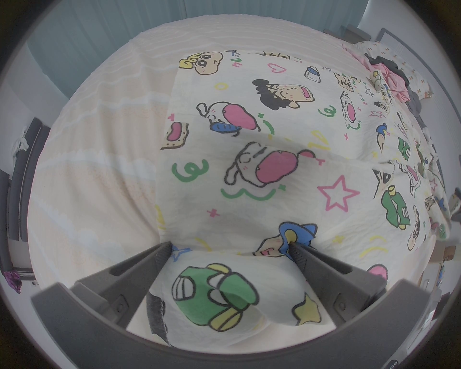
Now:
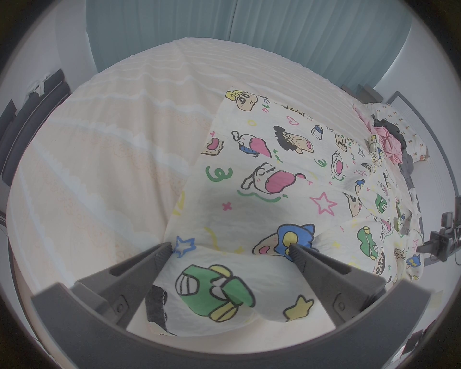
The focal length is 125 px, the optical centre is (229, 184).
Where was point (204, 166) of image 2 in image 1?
[169, 165]
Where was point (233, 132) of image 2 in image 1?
[199, 105]
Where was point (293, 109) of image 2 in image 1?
[273, 54]
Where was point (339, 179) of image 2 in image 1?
[355, 127]
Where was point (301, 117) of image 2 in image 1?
[287, 60]
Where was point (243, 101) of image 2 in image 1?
[203, 64]
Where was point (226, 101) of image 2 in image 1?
[181, 72]
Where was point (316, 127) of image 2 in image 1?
[309, 69]
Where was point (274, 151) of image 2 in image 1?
[260, 116]
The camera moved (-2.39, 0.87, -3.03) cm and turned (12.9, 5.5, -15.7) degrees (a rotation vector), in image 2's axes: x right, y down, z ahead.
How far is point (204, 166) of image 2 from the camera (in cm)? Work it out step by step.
Match in image 1: (169, 165)
Lens distortion: small
With the camera's turn undone = (169, 165) rotated by (-12.9, -5.5, 15.7) degrees = (159, 175)
Shift in x = 159 - 204 = -45 px
Pixels from centre = 159 - 229 = -70 px
Depth = (focal length * move right - pixels from centre * move ahead) / shift = (125 * (-2.39) - (-70) * (-3.03)) / (-45) = (-298.75 - 212.1) / (-45) = -510.85 / (-45) = 11.4 cm
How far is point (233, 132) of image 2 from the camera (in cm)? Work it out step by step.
Match in image 1: (199, 105)
Lens distortion: too large to triangulate
Depth by eye: about 13.6 cm
